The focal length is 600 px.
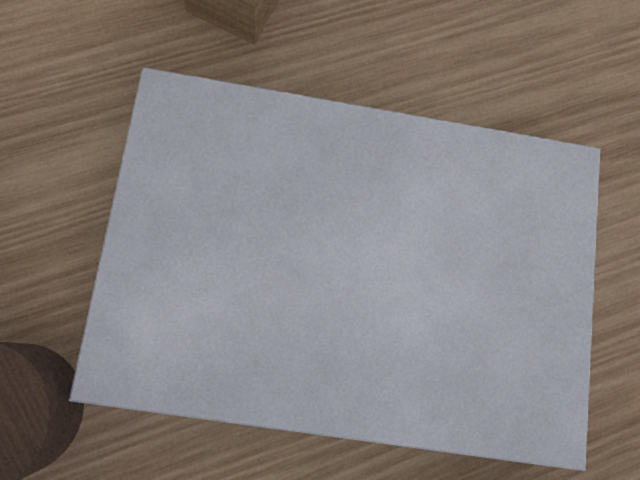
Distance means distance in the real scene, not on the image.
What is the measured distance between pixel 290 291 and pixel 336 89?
112 millimetres

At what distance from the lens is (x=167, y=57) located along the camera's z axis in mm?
297

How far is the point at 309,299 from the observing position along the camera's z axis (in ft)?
0.819

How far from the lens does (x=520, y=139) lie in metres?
0.274

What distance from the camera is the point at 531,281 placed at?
0.857 feet

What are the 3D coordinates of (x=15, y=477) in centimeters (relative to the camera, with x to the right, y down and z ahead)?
(-10.7, 8.4, 21.2)

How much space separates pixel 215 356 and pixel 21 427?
0.239 ft

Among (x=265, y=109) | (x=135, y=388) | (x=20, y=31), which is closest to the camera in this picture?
(x=135, y=388)

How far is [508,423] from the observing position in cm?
24.8

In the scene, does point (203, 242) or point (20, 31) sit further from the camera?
point (20, 31)

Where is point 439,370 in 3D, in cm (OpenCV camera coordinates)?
(4.9, 5.4, 25.0)

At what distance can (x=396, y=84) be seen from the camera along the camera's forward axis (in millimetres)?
306

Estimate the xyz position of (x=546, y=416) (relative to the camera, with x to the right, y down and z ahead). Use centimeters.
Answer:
(9.4, 7.3, 25.1)

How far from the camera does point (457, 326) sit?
0.254m

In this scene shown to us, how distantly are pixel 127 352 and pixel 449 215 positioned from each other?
0.478ft

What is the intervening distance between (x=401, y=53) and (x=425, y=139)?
0.066m

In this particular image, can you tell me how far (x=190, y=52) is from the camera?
0.979ft

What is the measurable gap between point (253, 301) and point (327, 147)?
7.4cm

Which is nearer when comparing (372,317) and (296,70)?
(372,317)

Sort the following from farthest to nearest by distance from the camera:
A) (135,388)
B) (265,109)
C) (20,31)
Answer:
(20,31) > (265,109) > (135,388)

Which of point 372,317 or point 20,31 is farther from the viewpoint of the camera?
point 20,31

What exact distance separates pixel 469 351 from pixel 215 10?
19.5 centimetres

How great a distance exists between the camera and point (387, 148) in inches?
10.48
